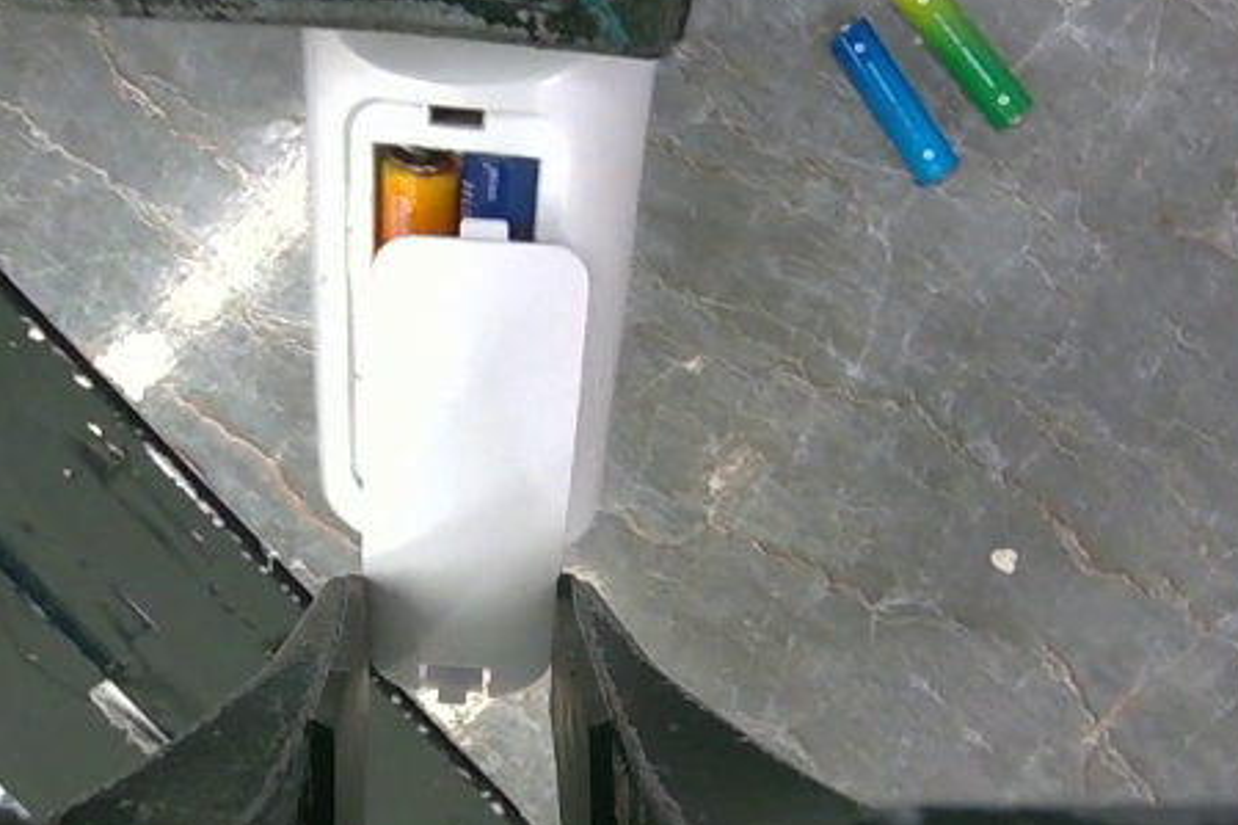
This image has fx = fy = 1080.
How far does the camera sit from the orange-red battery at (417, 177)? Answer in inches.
~5.2 in.
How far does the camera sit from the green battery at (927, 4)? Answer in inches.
~10.0 in.
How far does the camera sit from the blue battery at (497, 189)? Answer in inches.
~5.2 in.
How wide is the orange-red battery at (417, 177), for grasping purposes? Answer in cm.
~1.0 cm.
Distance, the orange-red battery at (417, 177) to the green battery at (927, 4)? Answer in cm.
~18.2 cm.
